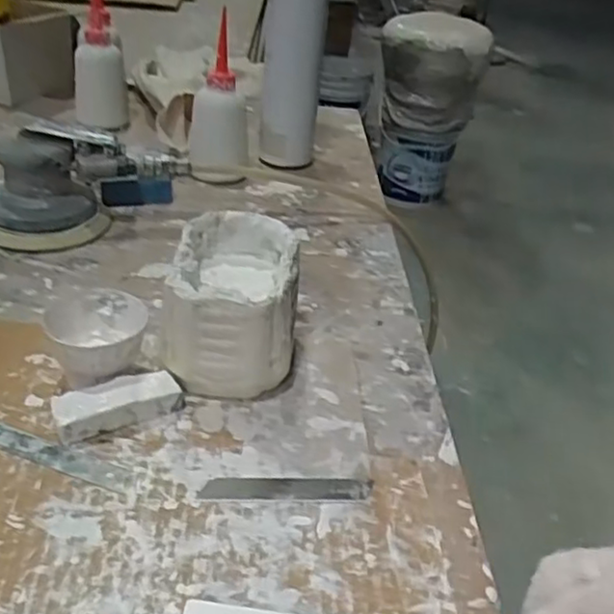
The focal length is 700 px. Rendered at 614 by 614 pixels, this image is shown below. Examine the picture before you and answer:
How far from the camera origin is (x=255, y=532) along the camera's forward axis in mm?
374

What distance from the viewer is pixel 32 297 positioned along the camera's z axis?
0.55 metres

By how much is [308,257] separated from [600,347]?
1.55 metres

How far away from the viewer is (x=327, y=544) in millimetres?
372

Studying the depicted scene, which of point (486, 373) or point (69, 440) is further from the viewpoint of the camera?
point (486, 373)

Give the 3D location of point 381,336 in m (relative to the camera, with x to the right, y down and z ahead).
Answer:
(0.058, 0.023, 0.549)

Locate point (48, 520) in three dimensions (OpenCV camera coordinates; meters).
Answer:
(-0.137, 0.113, 0.368)

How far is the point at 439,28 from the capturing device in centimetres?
245.9

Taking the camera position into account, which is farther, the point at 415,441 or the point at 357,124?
the point at 357,124

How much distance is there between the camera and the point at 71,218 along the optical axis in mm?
638

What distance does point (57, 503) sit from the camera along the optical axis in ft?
1.24

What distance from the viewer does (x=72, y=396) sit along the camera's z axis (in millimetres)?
420

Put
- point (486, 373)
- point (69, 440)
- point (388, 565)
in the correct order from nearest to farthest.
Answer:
point (388, 565)
point (69, 440)
point (486, 373)

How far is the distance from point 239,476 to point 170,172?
34.1 centimetres

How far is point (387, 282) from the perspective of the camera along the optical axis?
61.9 cm

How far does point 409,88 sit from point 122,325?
7.542 ft

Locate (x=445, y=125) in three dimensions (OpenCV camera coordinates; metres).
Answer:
(0.510, -0.666, 2.613)

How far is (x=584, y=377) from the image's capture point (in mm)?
1854

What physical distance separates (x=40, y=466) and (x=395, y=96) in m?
2.52

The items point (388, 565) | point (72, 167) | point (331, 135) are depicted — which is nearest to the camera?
point (388, 565)

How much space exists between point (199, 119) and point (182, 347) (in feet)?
1.38

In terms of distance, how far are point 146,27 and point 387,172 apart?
1553mm

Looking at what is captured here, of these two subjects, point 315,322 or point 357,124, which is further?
point 357,124
